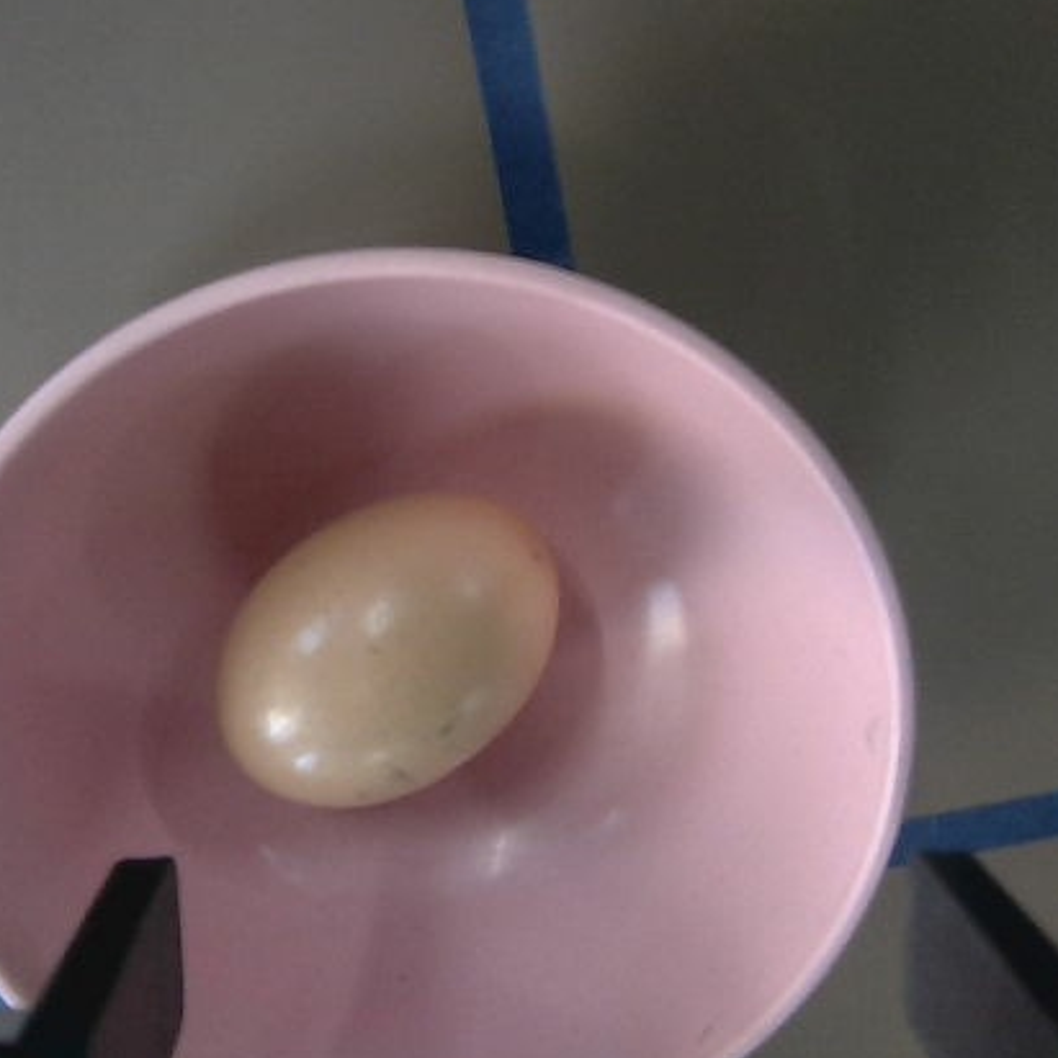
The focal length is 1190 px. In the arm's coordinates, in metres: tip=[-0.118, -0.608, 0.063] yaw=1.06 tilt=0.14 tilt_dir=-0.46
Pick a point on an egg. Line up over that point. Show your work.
Egg: pixel (384, 647)
Spot straight below the gripper: (510, 718)
Error right in the image ≈ -0.021 m
Error up in the image ≈ 0.025 m
Image right, in the arm's axes = (cos(yaw), sin(yaw)) = (cos(1.06), sin(1.06)) = (0.489, 0.872)
Image up, in the arm's axes = (-sin(yaw), cos(yaw)) = (-0.872, 0.489)
Move = error right × image right + error up × image up = -0.021 × (0.489, 0.872) + 0.025 × (-0.872, 0.489) = (-0.032, -0.006) m
Target = tip + move = (-0.118, -0.608) + (-0.032, -0.006) = (-0.150, -0.614) m
Length of the move = √((-0.032)² + (-0.006)²) = 0.033 m
Already lined up (within 0.02 m)? 0.033 ≥ 0.02, so no
